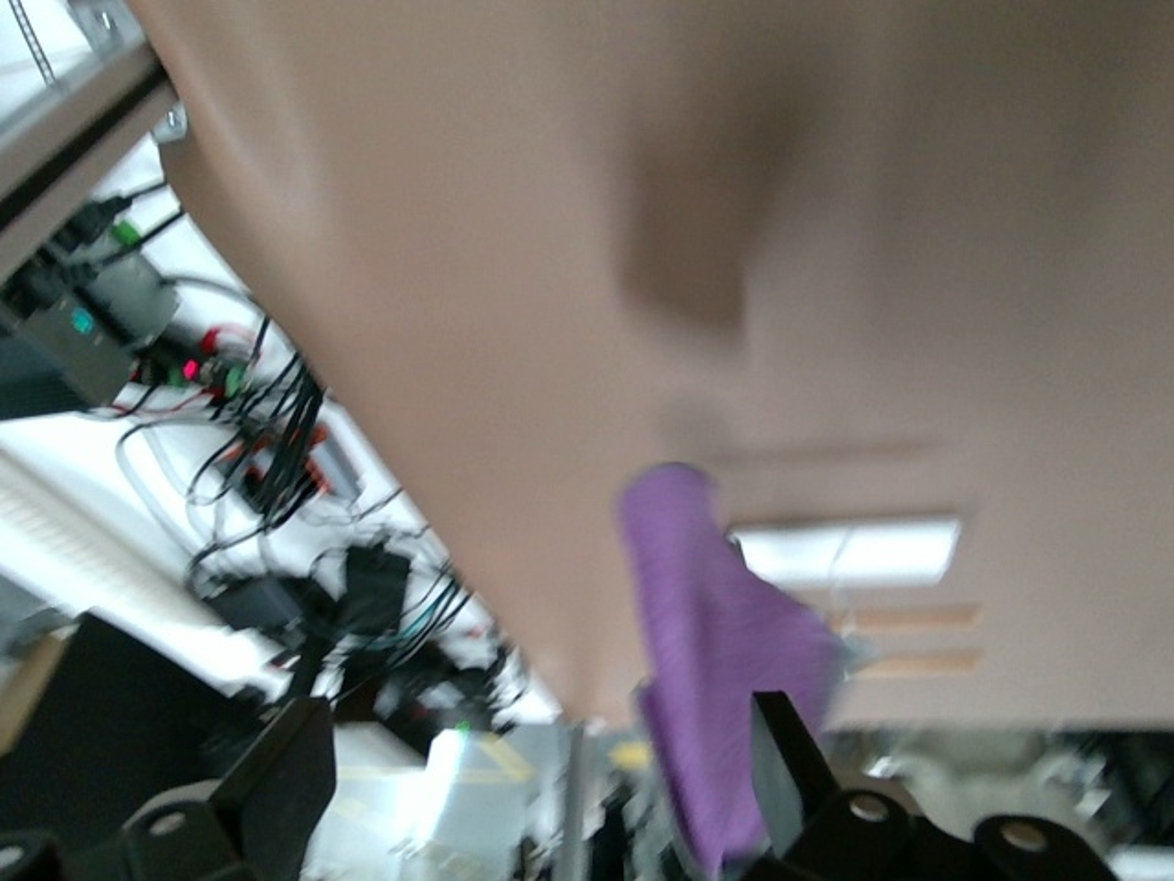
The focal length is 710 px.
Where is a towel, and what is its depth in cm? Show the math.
Location: (714, 670)
Edges: (640, 687), (826, 625)
Apparent span = √((826 − 640)² + (687 − 625)²) = 196 px
Physical span ≈ 8.8 cm
Depth = focal length × physical span / apparent span = 710 × 8.8 / 196 = 31.9 cm
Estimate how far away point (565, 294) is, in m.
0.50
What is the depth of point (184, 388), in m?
0.62
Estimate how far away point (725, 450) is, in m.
0.61
